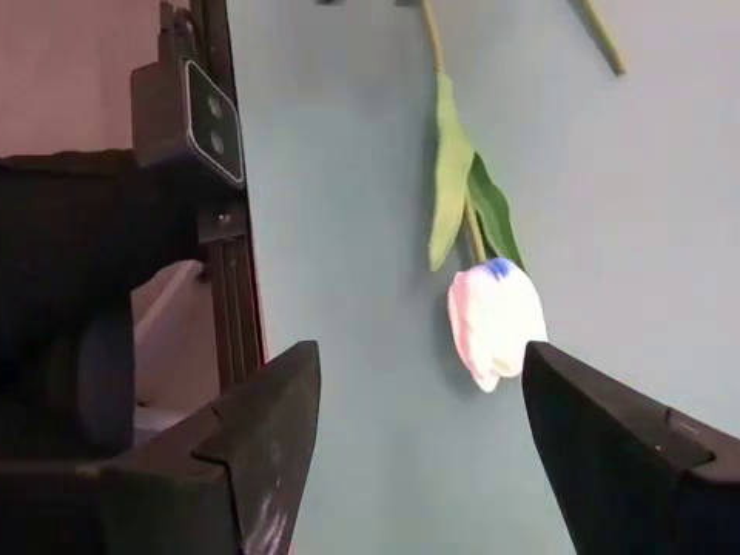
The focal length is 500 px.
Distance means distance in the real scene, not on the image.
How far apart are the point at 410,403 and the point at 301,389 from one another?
0.444ft

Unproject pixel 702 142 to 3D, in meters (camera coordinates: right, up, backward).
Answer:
(0.146, 0.059, -0.215)

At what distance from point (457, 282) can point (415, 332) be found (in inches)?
1.30

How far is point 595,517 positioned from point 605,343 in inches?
5.66

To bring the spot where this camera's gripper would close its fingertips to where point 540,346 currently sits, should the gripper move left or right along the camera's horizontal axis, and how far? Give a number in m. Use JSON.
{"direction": "right", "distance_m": 0.022}

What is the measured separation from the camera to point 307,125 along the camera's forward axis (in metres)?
0.25

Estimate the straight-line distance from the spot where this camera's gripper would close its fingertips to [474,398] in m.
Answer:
0.11

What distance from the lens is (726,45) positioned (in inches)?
8.74

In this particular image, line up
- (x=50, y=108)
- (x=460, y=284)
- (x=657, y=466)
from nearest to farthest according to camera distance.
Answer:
(x=657, y=466) → (x=460, y=284) → (x=50, y=108)

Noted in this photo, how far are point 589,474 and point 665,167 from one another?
0.18 m

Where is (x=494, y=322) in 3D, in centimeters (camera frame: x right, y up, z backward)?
(4.7, -1.7, -18.6)

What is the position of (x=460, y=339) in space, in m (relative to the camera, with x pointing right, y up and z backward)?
(0.035, -0.024, -0.194)

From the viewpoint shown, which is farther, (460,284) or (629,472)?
(460,284)

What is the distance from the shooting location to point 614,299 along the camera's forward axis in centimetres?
20.8

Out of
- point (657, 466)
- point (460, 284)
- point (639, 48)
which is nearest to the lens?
point (657, 466)

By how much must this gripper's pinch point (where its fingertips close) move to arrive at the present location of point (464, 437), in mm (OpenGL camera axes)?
(27, -48, -98)

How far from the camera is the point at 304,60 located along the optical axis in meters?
0.25

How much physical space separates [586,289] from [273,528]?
17.6 centimetres

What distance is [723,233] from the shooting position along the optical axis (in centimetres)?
20.6

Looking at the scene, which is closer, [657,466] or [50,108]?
[657,466]

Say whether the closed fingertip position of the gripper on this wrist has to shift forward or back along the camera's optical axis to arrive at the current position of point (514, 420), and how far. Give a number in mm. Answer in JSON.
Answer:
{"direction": "forward", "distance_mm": 96}

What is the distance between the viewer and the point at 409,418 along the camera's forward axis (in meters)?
0.21

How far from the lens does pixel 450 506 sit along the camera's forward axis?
0.664 ft

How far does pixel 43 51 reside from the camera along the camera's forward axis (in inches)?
54.61

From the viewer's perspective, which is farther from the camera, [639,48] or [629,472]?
[639,48]

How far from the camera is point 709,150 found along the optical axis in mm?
214
